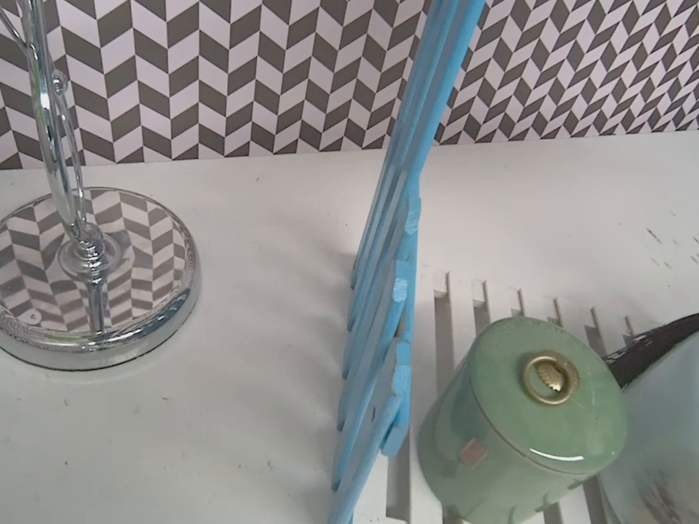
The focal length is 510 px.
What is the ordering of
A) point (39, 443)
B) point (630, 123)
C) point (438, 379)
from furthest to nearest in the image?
point (630, 123) → point (438, 379) → point (39, 443)

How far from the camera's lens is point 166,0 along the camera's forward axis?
0.361 meters

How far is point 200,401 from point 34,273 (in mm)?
136

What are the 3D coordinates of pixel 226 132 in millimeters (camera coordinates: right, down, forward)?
(-113, -110, 456)

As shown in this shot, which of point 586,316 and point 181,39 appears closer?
point 181,39

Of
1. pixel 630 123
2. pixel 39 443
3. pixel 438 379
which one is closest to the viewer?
pixel 39 443

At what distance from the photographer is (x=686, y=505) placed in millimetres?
274

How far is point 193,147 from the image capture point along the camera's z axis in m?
0.453

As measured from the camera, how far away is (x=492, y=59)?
528mm

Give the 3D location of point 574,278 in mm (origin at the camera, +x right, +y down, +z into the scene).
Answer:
(198, 14, 477)

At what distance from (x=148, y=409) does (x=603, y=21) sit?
0.551m

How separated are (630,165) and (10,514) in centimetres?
67.6

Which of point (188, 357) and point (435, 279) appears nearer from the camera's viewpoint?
point (188, 357)

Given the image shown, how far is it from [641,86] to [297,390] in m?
0.559

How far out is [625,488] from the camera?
1.017 feet

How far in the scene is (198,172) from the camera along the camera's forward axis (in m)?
0.451

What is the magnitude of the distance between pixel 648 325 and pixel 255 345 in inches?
13.38

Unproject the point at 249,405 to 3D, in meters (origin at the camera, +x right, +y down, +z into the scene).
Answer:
(-0.065, 0.088, 0.320)

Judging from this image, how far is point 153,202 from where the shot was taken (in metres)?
0.376

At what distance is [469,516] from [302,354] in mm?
138

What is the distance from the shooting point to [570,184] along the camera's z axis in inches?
22.61

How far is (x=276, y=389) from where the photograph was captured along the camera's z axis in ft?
1.090

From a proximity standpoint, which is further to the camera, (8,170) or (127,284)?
(8,170)
